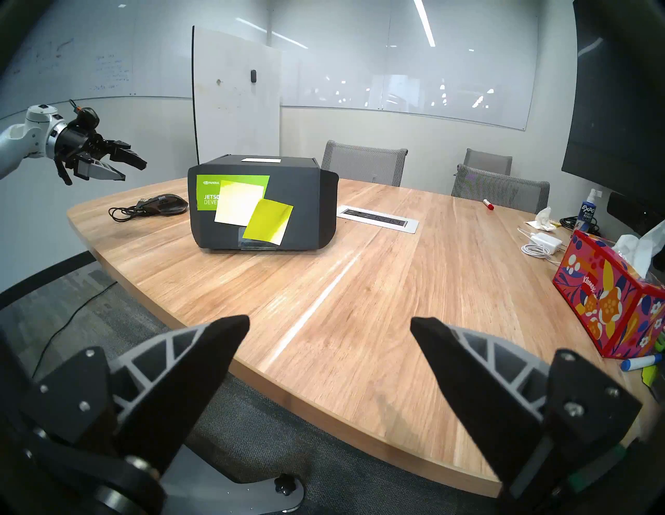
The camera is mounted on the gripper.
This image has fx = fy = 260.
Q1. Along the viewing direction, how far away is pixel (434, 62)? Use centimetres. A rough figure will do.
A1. approx. 226 cm

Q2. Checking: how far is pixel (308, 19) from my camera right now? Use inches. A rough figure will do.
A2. approx. 101 in

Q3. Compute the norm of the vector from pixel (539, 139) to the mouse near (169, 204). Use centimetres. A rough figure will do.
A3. approx. 300 cm

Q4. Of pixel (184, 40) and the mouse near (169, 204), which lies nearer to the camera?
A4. the mouse near (169, 204)

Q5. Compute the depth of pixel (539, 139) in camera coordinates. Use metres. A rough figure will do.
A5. approx. 2.08 m

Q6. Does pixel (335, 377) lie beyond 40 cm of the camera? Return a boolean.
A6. false

